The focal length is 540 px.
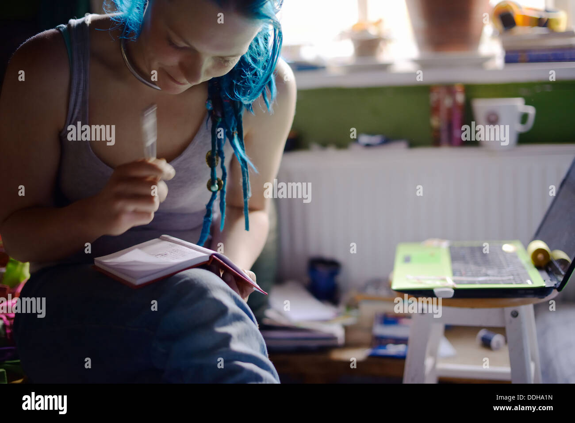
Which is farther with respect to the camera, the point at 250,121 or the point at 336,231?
the point at 336,231

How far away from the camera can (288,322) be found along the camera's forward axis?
4.89ft

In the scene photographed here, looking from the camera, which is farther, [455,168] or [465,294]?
[455,168]

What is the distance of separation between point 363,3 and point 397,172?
575 mm

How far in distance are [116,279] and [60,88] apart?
26cm

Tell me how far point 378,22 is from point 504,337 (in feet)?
3.21

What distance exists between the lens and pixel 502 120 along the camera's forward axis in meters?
1.52

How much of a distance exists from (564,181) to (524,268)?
0.23 meters

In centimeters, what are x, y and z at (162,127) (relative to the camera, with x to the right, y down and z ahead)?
(-18, -12, 77)

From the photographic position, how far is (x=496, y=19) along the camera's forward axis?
1.52 meters

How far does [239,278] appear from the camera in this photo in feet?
2.24

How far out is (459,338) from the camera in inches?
58.1

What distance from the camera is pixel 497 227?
5.28 feet

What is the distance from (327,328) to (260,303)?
19 cm

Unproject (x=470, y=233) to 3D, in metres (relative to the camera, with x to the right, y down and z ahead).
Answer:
(0.55, 0.07, 1.64)

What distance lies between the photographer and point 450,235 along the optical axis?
1655 mm

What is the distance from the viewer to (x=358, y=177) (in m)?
1.68

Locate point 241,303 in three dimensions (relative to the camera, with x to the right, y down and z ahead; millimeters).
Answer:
(-52, 103, 606)

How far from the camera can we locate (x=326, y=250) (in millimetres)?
1757

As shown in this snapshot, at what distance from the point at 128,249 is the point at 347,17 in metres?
1.36
